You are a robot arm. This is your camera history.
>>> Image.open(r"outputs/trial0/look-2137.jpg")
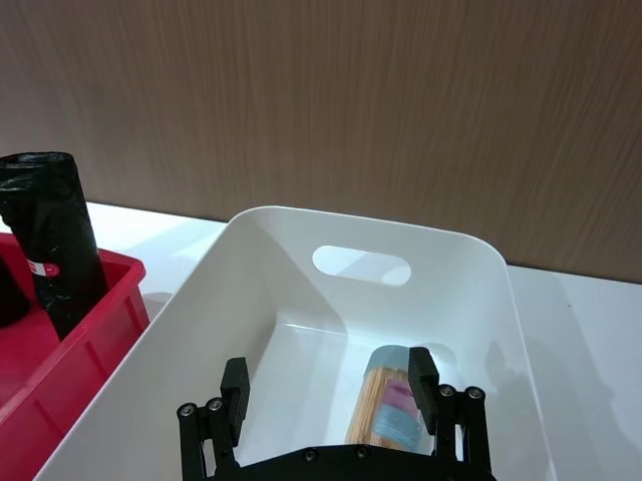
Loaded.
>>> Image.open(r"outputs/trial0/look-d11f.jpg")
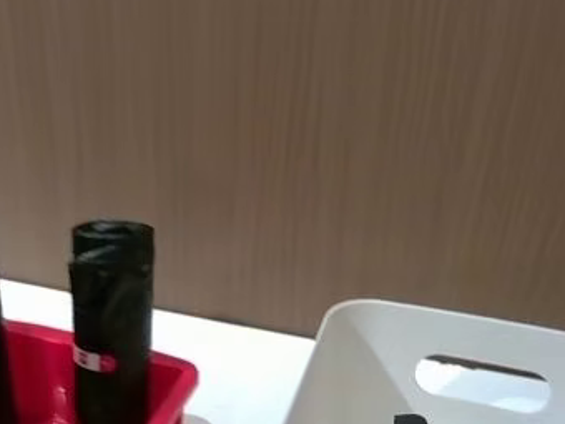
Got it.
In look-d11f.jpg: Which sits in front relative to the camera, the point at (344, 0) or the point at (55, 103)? The point at (344, 0)
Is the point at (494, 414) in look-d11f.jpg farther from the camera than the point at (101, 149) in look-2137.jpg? No
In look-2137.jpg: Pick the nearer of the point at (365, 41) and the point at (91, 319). The point at (91, 319)
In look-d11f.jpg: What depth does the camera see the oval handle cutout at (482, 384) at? 519 mm
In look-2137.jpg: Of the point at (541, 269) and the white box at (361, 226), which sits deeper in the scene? The point at (541, 269)
